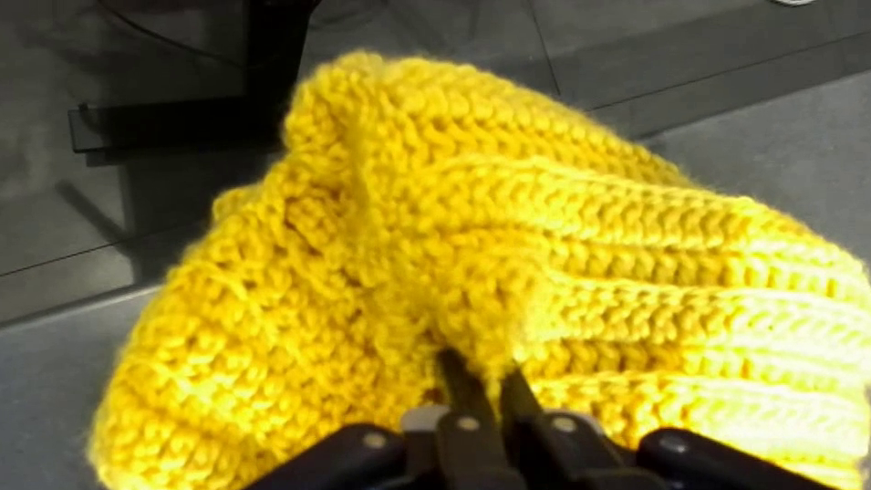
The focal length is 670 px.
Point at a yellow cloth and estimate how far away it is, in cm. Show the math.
Pixel: (287, 320)
Edges: (153, 299), (858, 259)
Apparent span = √((858 − 153)² + (299 − 259)²) = 706 px
Real span ≈ 19.6 cm
Distance = focal length × real span ÷ apparent span = 670 × 19.6 ÷ 706 = 18.6 cm
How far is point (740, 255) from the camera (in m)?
0.178
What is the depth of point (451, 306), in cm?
15.3
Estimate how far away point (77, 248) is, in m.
1.034
